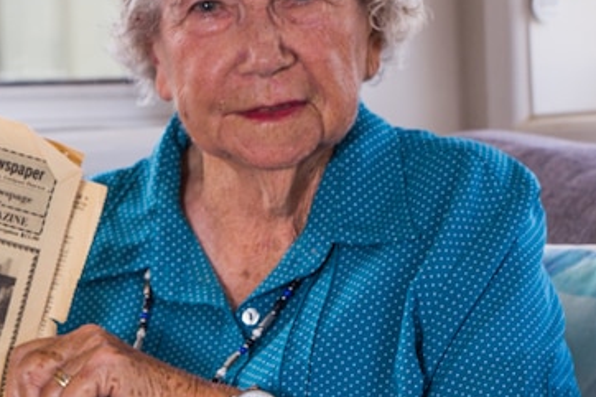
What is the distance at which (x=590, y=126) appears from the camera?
6.86ft

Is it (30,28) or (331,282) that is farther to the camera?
(30,28)

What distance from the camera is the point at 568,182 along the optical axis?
5.52ft

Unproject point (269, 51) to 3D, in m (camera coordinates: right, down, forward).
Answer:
(-0.03, -0.14, 1.33)

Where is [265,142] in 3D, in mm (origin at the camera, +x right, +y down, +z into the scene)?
(-30, -52, 1331)

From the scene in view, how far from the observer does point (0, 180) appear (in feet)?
3.94

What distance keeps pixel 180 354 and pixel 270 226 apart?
0.17m

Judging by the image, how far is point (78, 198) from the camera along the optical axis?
4.01 ft

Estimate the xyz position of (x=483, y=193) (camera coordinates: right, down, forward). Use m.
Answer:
(0.17, 0.00, 1.33)

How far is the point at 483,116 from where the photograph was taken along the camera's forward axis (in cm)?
227

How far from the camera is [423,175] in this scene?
1.36 meters

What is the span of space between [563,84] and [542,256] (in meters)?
0.96

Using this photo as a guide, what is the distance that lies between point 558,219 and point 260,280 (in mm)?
445

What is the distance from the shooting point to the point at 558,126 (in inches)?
84.9

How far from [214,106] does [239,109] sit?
0.03 metres

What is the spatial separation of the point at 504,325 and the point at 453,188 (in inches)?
6.4

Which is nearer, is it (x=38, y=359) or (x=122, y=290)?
(x=38, y=359)

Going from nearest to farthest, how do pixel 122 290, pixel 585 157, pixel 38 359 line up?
pixel 38 359
pixel 122 290
pixel 585 157

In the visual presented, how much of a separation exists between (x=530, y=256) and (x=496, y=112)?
0.95 m

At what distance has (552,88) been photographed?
87.5 inches

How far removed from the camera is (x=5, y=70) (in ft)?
7.50

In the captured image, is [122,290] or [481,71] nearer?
[122,290]

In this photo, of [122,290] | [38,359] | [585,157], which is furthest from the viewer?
[585,157]
